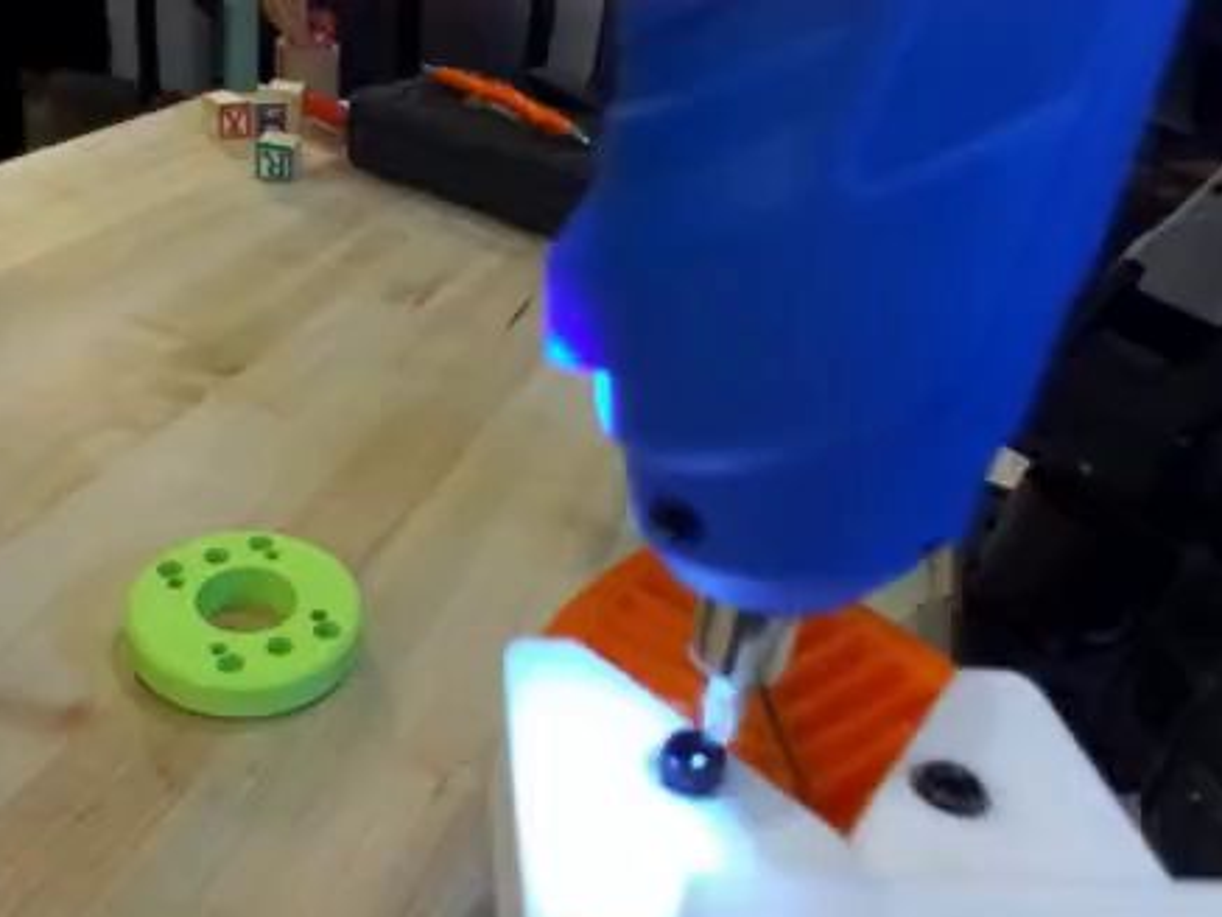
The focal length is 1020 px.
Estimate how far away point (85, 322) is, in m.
0.589
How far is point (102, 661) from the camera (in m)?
0.380
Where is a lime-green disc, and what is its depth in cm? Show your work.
Position in the image: (241, 599)
Endpoints: (127, 624), (359, 624)
Size in pixels = 359 - 127 = 232 px
True size ~ 8.4 cm
Depth = focal length * true size / size in pixels = 1020 * 8.4 / 232 = 36.9 cm
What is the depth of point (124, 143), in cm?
84.0
